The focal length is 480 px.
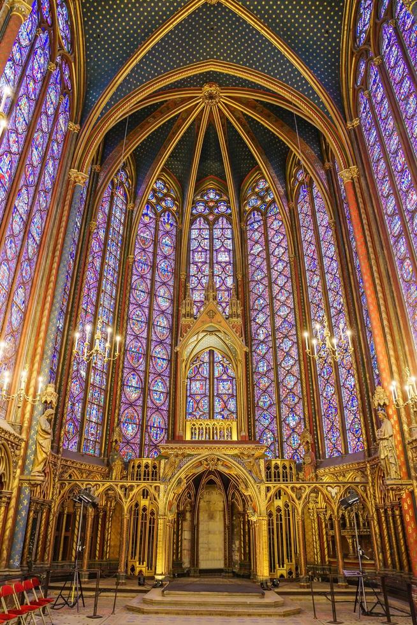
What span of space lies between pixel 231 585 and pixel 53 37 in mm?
17463

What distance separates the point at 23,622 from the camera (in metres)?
7.92

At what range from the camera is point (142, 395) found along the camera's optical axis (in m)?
21.1

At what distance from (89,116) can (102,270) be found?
6355 millimetres

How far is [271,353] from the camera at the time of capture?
22.1 metres

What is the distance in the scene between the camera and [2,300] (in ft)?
39.8

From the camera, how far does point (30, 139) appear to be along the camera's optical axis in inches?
526

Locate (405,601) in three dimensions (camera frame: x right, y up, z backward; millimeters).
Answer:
(4912, -7181, -11883)

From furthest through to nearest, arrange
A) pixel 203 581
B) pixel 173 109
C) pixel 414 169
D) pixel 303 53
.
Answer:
1. pixel 173 109
2. pixel 303 53
3. pixel 203 581
4. pixel 414 169

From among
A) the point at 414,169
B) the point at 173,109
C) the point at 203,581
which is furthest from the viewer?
the point at 173,109

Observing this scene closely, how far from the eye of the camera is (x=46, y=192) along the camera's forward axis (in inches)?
606

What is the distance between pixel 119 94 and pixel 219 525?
56.1 ft

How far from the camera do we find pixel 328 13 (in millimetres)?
17453

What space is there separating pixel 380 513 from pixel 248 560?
5303 mm

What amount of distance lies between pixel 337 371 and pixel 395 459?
6.12 metres

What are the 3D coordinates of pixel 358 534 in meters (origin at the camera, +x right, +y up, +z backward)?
(4.81, -7.10, -15.30)

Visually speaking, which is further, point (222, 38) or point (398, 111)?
point (222, 38)

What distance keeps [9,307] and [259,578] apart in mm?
10633

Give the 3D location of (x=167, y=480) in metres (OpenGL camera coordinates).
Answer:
(-1.32, -5.37, -15.27)

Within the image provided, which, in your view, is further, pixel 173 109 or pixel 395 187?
pixel 173 109

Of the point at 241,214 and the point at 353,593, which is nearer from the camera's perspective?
the point at 353,593

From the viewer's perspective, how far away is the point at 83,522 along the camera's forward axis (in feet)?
54.1

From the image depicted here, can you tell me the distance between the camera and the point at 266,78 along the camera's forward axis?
64.2 ft
